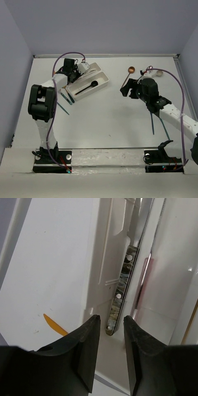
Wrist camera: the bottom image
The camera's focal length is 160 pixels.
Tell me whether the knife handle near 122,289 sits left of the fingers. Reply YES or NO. NO
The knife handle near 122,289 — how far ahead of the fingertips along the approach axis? approx. 4.7cm
